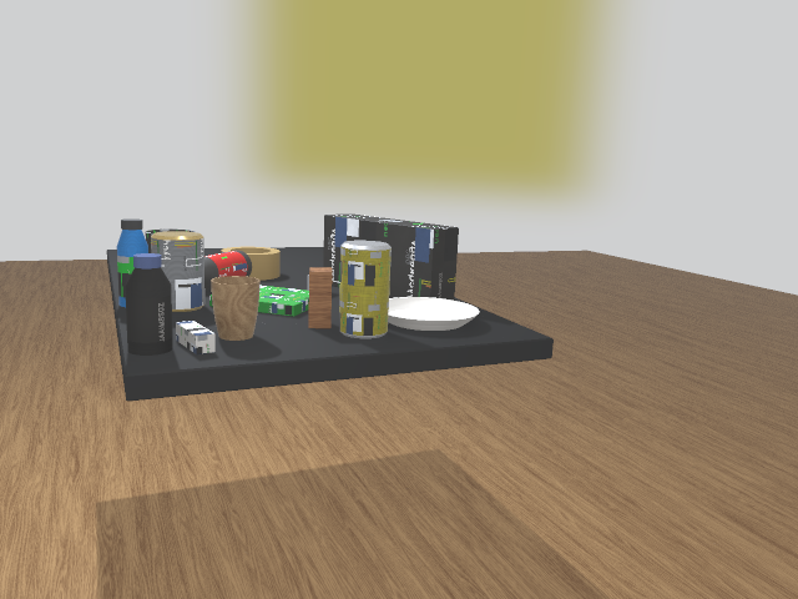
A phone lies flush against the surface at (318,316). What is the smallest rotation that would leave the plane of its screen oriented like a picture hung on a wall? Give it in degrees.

0 degrees

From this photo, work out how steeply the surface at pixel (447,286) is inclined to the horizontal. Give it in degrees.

90 degrees

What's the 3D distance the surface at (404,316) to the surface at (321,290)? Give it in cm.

15 centimetres

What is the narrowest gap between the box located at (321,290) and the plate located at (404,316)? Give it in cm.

6 centimetres

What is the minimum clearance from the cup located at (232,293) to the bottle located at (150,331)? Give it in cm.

6 centimetres

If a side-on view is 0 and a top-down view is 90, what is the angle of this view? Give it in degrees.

12 degrees

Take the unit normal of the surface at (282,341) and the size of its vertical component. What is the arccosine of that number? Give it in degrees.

0 degrees

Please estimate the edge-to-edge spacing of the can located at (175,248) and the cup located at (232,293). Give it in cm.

12 centimetres

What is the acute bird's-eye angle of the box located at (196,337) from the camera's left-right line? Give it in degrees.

53 degrees

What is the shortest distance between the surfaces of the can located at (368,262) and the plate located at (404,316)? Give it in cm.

1 centimetre

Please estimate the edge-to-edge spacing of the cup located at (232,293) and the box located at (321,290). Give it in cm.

7 centimetres

